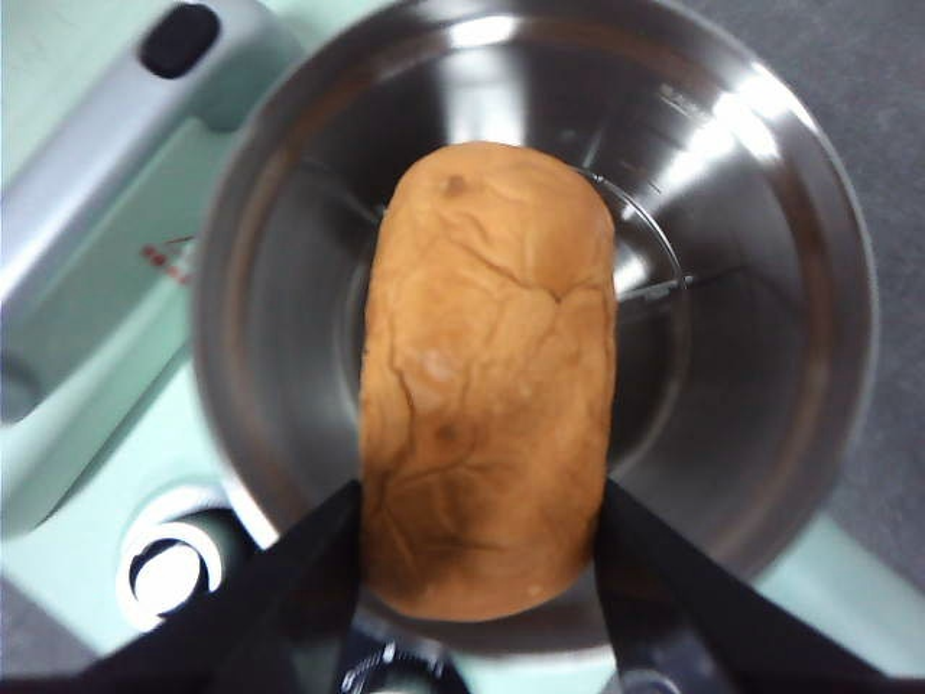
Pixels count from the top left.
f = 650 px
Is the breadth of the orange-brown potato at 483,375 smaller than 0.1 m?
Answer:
Yes.
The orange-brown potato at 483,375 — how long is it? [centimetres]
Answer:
8.2 cm.
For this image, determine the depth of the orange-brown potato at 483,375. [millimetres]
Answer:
103 mm.
